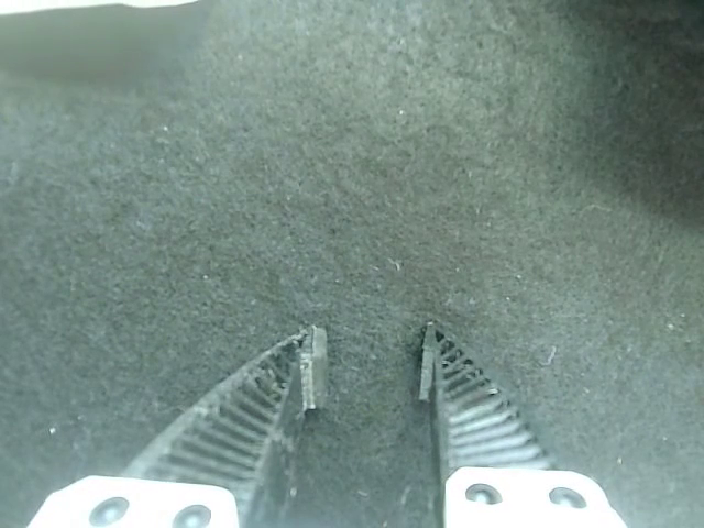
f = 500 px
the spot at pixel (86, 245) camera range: 13.1 centimeters
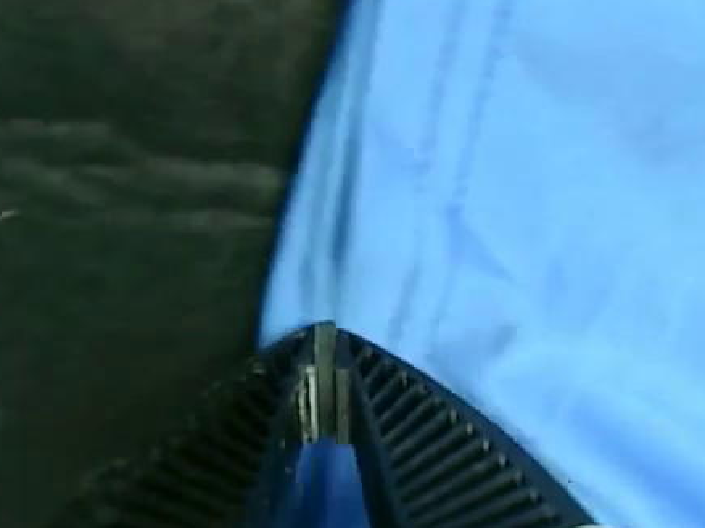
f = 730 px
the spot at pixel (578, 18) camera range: 12.0 centimeters
